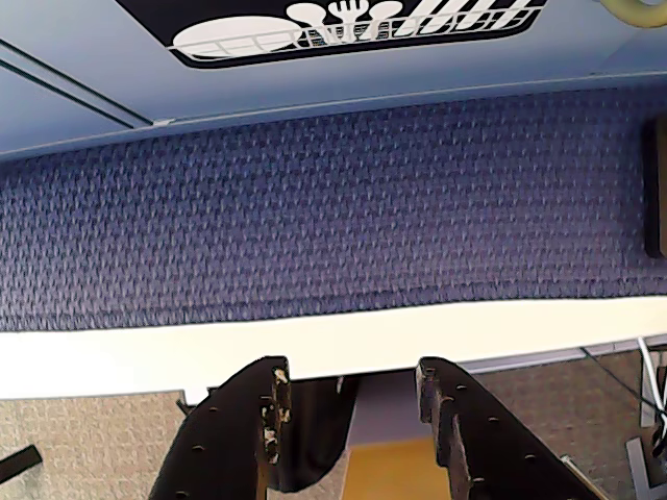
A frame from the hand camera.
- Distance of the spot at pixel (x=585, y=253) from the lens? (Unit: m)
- around 0.392 metres
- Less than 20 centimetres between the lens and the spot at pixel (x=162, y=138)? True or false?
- false
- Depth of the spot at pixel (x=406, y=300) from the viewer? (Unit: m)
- around 0.399 metres
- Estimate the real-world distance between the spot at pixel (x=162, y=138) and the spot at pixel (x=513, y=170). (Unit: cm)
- around 20.4 centimetres
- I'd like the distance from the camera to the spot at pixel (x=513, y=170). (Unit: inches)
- around 15.3 inches
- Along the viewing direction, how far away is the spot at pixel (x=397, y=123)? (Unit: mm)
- around 388 millimetres
